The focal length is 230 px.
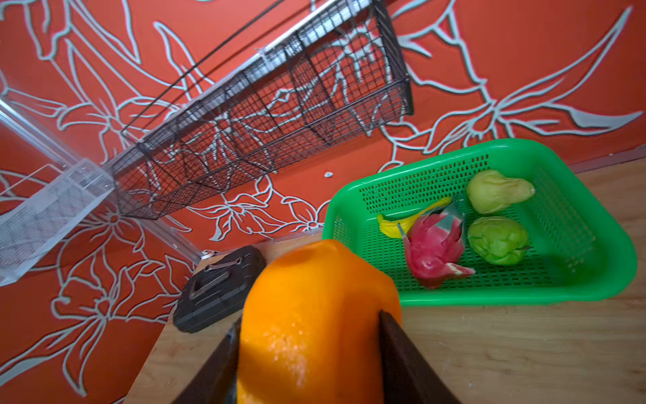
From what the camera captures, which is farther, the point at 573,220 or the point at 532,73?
the point at 532,73

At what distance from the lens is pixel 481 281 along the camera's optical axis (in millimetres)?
351

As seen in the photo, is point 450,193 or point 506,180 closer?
point 506,180

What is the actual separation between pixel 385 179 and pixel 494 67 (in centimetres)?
24.1

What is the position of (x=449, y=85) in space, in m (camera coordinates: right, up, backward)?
(0.222, 0.170, -0.375)

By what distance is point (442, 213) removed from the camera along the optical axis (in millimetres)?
380

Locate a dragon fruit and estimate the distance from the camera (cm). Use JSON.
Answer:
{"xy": [433, 245], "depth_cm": 34.7}

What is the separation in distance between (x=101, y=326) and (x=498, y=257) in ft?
2.992

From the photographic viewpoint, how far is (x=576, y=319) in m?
0.280

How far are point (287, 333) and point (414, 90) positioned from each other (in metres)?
0.421

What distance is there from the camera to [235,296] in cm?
53.3

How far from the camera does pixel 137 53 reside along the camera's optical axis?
41.8cm

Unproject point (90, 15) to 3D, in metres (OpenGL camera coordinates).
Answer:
(-0.389, 0.291, -0.390)

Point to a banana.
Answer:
(402, 224)

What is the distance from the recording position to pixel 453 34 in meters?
0.332

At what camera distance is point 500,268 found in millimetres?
350

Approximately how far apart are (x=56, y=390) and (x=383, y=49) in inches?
37.43

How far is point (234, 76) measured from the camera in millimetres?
382

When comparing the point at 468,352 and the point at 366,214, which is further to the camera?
the point at 366,214
